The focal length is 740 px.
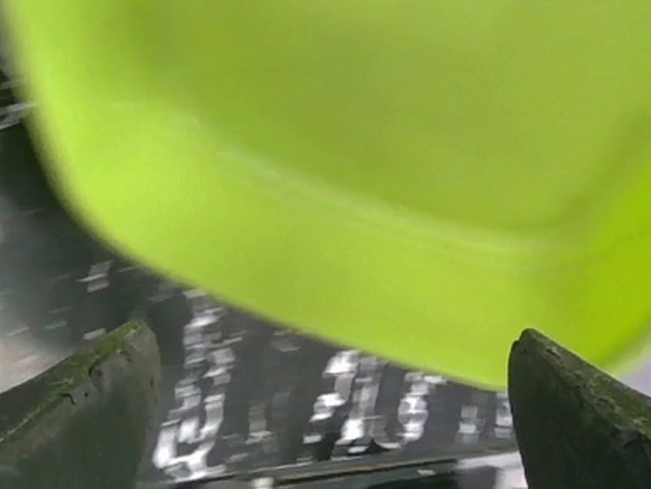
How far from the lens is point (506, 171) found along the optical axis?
0.345 metres

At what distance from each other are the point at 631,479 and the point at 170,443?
435mm

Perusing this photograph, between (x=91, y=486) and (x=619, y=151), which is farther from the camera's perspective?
(x=619, y=151)

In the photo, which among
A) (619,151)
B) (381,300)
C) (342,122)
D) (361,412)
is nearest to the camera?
(619,151)

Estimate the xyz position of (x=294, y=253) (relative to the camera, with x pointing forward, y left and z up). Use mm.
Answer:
(387, 16, -5)

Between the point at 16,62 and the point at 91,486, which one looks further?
the point at 16,62

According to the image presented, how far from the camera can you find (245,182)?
1.285ft

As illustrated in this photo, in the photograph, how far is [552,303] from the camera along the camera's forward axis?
36.8 centimetres

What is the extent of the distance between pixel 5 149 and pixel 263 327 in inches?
8.50

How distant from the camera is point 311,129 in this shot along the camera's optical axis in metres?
0.364

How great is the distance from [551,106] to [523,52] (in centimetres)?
2.9

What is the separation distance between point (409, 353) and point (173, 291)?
17.0 centimetres

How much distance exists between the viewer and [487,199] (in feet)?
1.185

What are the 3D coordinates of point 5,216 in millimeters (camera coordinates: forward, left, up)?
(391, 168, 15)

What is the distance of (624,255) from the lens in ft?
1.069

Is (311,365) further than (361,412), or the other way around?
(361,412)

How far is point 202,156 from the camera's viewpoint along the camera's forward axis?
389mm

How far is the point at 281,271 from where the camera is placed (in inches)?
15.17

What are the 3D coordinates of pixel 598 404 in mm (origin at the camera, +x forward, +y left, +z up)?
(98, -37, -21)

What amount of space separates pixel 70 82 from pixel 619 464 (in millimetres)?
294

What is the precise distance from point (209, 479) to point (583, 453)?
44.8 cm

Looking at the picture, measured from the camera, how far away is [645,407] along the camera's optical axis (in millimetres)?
98

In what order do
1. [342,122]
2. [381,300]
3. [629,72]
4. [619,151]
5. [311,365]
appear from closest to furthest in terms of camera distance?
[629,72] < [619,151] < [342,122] < [381,300] < [311,365]
